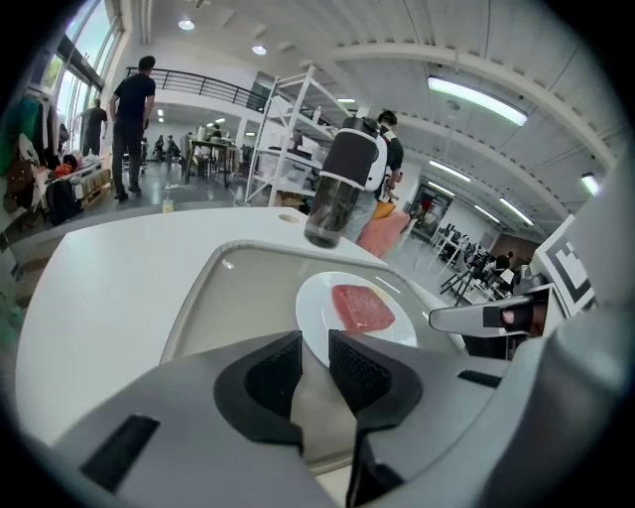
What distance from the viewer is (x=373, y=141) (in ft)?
0.703

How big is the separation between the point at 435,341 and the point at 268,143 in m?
2.153

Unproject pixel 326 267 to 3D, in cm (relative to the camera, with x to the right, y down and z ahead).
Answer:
(2.0, 2.2, 24.4)

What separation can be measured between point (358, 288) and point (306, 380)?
0.116 m

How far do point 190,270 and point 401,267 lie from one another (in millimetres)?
2913

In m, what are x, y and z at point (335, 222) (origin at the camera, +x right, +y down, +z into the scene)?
(0.041, -0.061, 0.287)

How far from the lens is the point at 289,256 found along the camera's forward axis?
9.20 inches

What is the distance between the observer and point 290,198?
184.5 cm

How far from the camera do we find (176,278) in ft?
0.418

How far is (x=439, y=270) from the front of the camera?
313.1 cm

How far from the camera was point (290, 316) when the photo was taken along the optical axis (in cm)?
14.4

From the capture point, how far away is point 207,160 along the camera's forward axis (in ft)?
6.990

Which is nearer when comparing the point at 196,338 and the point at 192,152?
the point at 196,338

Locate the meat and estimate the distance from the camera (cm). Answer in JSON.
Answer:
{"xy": [362, 309], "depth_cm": 15.2}

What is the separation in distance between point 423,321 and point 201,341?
0.284 m

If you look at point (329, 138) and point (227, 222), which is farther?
point (329, 138)

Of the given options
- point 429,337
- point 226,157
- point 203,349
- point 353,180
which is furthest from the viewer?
point 226,157

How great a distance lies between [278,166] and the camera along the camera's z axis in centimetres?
139.0
